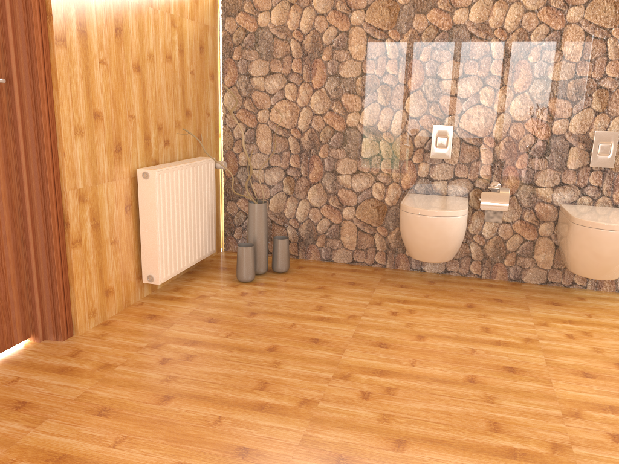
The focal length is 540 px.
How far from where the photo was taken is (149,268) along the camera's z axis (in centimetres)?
279

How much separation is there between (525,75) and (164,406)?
8.36 ft

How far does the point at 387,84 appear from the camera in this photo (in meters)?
3.23

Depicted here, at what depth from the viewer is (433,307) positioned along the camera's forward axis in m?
2.86

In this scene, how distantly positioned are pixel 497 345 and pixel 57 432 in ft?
5.93

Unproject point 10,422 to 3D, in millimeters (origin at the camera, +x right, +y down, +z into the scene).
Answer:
(-982, 625, 1761)

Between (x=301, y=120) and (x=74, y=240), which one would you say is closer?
(x=74, y=240)

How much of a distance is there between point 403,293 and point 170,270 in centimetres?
130

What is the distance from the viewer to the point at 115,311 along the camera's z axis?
2.65 metres

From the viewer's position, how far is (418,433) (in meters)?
1.76

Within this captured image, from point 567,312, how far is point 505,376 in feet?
3.04

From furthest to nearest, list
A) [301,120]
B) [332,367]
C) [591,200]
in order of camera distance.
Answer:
[301,120], [591,200], [332,367]

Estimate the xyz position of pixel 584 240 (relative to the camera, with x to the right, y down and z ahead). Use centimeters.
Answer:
(139, 4, 270)

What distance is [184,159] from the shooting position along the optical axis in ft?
10.4

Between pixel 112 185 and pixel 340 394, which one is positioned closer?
pixel 340 394

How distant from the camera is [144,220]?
273 cm

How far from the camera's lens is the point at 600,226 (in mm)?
2624

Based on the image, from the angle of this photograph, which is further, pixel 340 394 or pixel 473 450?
pixel 340 394

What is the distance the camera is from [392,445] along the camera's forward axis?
5.56ft

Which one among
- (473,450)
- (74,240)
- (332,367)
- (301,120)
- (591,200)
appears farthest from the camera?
(301,120)

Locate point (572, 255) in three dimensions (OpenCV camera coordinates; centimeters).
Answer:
(139, 12, 282)

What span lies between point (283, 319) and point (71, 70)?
1456 mm

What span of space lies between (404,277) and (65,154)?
204 cm
